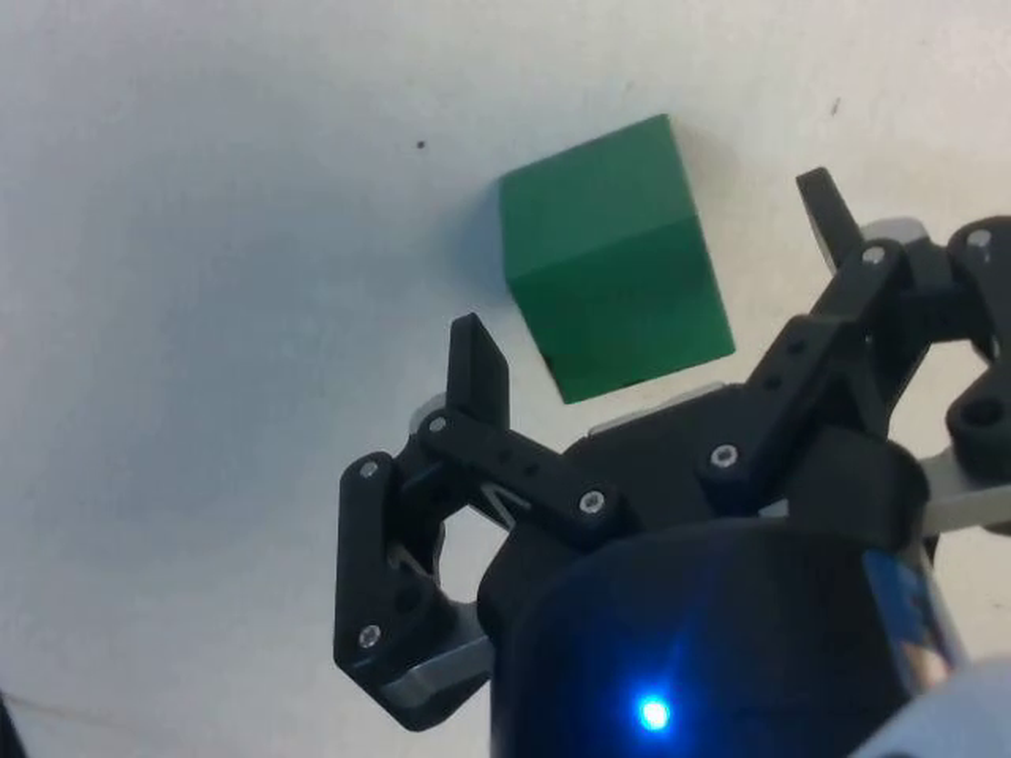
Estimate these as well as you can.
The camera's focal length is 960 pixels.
> Tell me the distance from the viewpoint to the green block at (x=613, y=258).
0.232 m.
> In this image, is the green block at (x=613, y=258) narrower than 0.11 m?
Yes.
